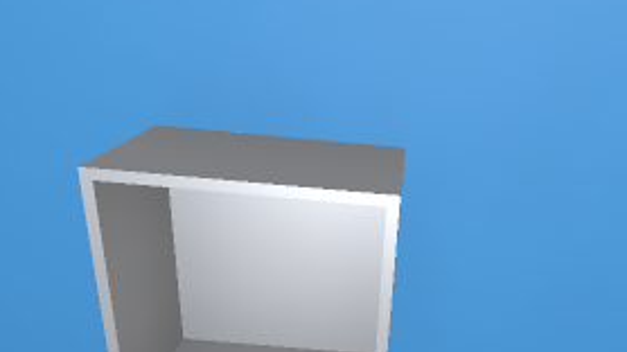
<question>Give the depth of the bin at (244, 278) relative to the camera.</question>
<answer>Approx. 30.0 centimetres</answer>
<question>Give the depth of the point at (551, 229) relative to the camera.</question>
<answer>Approx. 26.8 centimetres</answer>
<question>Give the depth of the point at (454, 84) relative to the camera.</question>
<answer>Approx. 25.7 centimetres</answer>
